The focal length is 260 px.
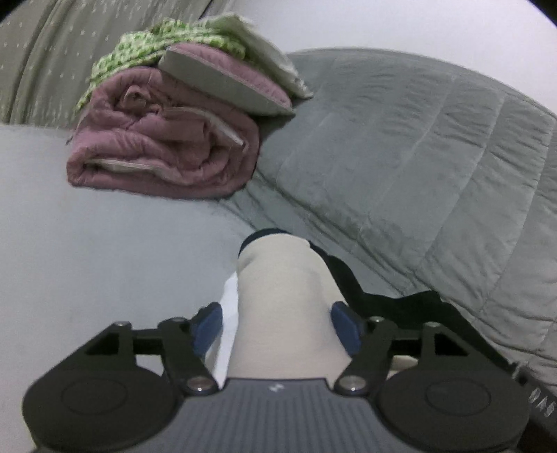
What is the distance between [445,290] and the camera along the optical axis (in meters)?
0.367

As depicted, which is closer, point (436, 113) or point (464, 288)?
point (464, 288)

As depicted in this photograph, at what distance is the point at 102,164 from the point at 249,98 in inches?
15.77

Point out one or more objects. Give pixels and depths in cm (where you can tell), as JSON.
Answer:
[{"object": "rolled mauve quilt", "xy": [164, 153], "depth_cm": 55.1}, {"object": "bed", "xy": [87, 251], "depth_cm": 29.7}, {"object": "grey quilted headboard", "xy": [400, 167], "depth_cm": 47.5}, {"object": "beige-and-black garment", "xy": [284, 300]}]

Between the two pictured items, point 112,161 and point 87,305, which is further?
point 112,161

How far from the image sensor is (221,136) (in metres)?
0.618

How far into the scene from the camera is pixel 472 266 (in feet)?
1.140

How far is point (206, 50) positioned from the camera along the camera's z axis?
0.461 m

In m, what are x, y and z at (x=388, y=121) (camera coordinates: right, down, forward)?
(0.260, -0.289, 0.518)

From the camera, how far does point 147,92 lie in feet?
1.538

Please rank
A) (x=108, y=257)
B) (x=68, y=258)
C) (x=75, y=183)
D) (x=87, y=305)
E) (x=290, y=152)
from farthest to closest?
1. (x=290, y=152)
2. (x=75, y=183)
3. (x=108, y=257)
4. (x=68, y=258)
5. (x=87, y=305)

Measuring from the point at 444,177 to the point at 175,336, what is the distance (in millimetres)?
511

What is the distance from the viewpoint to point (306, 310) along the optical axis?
0.442ft

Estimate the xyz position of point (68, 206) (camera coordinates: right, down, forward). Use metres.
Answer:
(-0.375, -0.071, 0.355)

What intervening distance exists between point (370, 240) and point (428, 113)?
33.1 cm

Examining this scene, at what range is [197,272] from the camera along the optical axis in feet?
1.246

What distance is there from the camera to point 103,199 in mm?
442

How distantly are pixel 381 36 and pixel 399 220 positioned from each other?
69.3 centimetres
